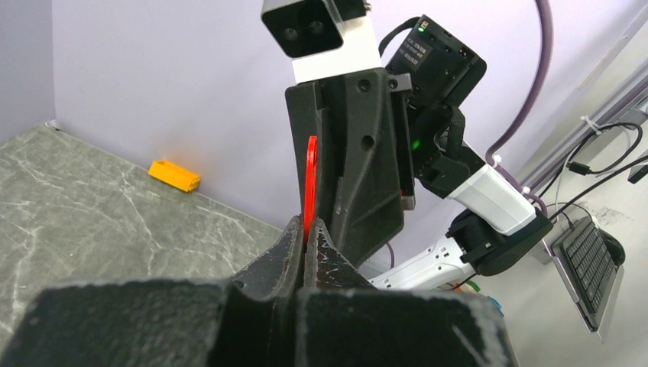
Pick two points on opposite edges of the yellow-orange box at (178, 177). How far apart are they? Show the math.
True size ≈ 11.3 cm
Endpoints: (151, 164), (197, 186)
Size in pixels = √((197 - 151)² + (186 - 164)²) = 51 px
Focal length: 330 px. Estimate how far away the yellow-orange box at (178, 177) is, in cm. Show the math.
Depth = focal length × true size / size in pixels = 330 × 11.3 / 51 = 73.1 cm
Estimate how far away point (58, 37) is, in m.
0.672
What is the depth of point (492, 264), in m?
0.471
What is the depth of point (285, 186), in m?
0.806
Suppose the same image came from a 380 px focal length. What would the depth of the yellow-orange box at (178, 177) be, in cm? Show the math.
Depth = focal length × true size / size in pixels = 380 × 11.3 / 51 = 84.2 cm
